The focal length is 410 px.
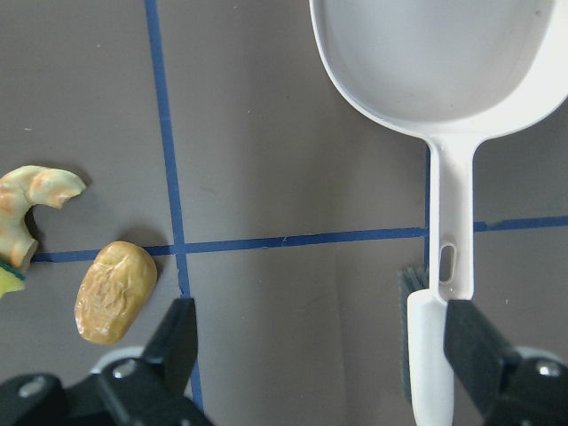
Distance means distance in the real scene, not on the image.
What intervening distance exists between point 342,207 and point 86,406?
311mm

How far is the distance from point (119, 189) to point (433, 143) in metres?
0.27

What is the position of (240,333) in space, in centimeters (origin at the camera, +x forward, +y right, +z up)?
(39.8, -4.6, -11.8)

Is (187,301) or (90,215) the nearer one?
(187,301)

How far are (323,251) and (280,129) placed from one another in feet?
0.40

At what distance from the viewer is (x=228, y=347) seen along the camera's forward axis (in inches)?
15.76

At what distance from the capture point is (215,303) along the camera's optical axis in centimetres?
39.3

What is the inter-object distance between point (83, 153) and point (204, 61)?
5.27 inches

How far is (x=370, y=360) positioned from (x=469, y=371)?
0.30 meters

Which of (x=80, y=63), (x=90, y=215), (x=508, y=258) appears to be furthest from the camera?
(x=508, y=258)

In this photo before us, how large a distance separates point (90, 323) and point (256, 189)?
0.586 feet

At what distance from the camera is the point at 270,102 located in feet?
1.19

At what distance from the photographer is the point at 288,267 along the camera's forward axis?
391 mm

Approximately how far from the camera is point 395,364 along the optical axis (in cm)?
40.8

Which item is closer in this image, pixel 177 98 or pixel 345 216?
pixel 177 98

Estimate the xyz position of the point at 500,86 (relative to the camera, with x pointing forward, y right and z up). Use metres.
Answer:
(0.373, 0.194, 0.114)

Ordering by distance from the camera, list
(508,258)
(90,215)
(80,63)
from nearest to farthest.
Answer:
(80,63)
(90,215)
(508,258)

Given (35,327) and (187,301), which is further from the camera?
(35,327)

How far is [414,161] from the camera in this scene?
1.248 ft

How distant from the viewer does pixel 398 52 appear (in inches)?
14.56

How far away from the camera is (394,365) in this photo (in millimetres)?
408

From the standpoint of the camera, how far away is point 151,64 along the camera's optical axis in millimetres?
348

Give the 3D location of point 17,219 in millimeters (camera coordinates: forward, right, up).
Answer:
(351, -232, -7)
